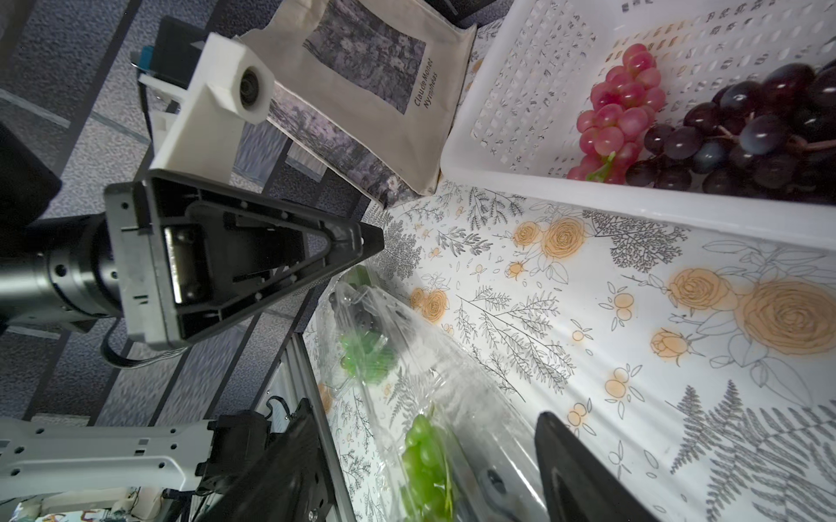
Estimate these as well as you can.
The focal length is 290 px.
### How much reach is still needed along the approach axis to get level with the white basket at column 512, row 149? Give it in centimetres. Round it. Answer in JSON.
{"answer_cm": 26}

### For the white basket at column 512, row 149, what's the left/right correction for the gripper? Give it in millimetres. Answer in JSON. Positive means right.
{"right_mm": 92}

